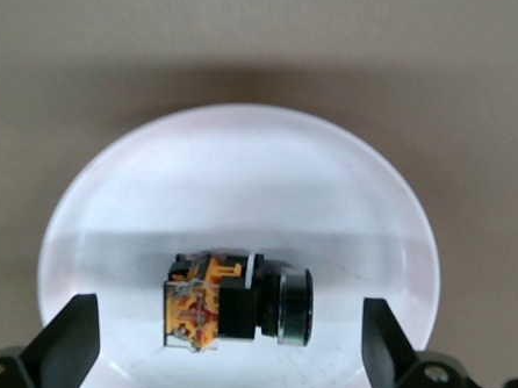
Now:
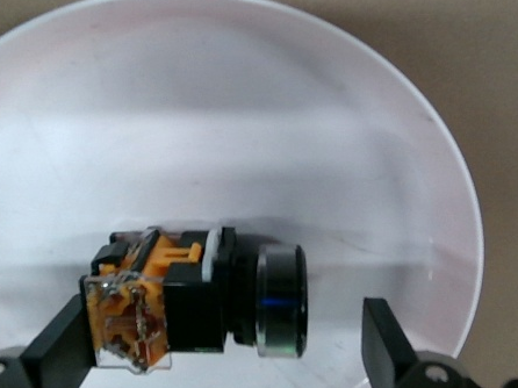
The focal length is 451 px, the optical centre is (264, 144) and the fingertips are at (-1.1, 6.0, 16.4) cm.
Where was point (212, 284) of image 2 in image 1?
[251, 291]
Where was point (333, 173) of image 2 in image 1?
[335, 220]
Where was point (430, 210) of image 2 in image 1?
[403, 249]
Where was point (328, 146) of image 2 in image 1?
[333, 202]
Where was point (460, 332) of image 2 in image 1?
[424, 336]
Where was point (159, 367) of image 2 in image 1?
[209, 348]
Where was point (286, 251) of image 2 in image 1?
[299, 273]
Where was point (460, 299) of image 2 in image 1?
[424, 312]
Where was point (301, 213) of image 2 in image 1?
[310, 246]
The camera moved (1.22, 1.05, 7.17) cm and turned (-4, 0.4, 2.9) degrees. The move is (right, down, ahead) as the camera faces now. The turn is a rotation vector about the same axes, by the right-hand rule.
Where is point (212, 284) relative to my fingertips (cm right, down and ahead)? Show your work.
Match in image 1: (251, 291)
Lens distortion: small
With the camera's turn undone = (251, 291) rotated by (4, -0.4, -2.9) degrees = (255, 257)
Parallax in x = 255 - 212 = 43 px
Pixels from centre = 255 - 264 = -9 px
Depth = (focal length × move right - pixels from centre × move ahead) / parallax = (451 × 1.22 - (-9) × 7.17) / 43 = (550.22 - (-64.53)) / 43 = 614.75 / 43 = 14.3 cm
Right of the camera = (x - centre x) × depth / focal length = (212 - 264) × 14.3 / 451 = -1.6 cm
Down from the camera = (y - centre y) × depth / focal length = (284 - 144) × 14.3 / 451 = 4.4 cm
From the fingertips = (right, down, depth) - fingertips = (-1.6, 4.4, 14.3) - (-1.1, 6.0, 16.4) = (-0.5, -1.6, -2.1) cm
If I closed now, would that point be between the fingertips? maybe
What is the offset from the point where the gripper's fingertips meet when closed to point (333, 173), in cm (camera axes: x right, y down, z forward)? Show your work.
Match in image 1: (335, 220)
Lens distortion: small, but the shift is too small to rely on once the turn is undone
Estimated depth ≈ 15.2 cm
Right of the camera = (x - centre x) × depth / focal length = (333 - 264) × 15.2 / 451 = 2.3 cm
Down from the camera = (y - centre y) × depth / focal length = (173 - 144) × 15.2 / 451 = 1.0 cm
From the fingertips = (right, down, depth) - fingertips = (2.3, 1.0, 15.2) - (-1.1, 6.0, 16.4) = (3.4, -5.0, -1.2) cm
If I closed now, would that point be between the fingertips? no
